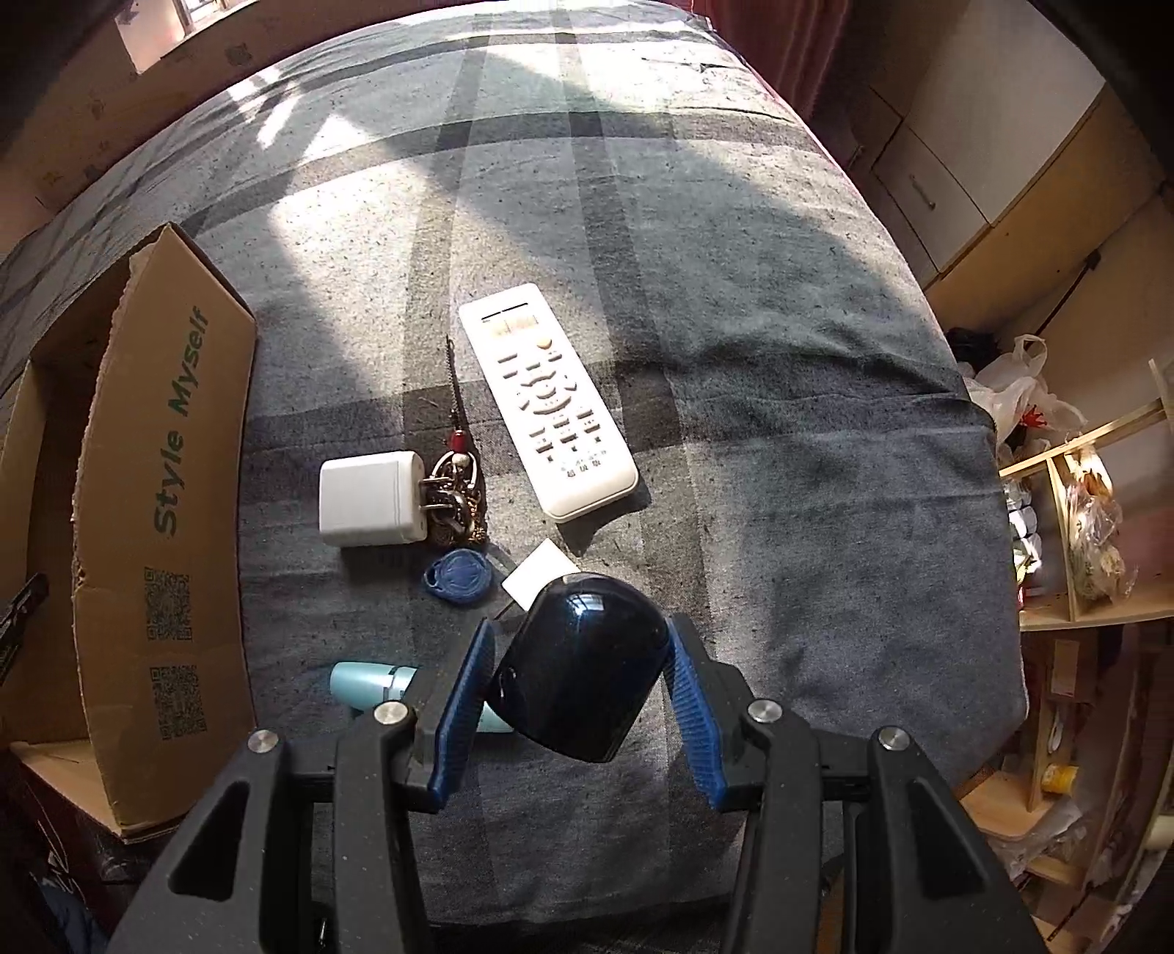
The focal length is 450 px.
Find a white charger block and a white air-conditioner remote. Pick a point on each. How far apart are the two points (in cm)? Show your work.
White charger block: at (368, 498), depth ≈ 19.2 cm
White air-conditioner remote: at (577, 459), depth ≈ 20.5 cm
Offset across the image ≈ 9.7 cm
Depth offset = 20.5 - 19.2 = 1.3 cm
Total distance = √(offset across the image² + depth offset²) = √(9.7² + 1.3²) = 9.8 cm
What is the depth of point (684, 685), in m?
0.093
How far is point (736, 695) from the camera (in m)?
0.082
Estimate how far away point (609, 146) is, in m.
0.282
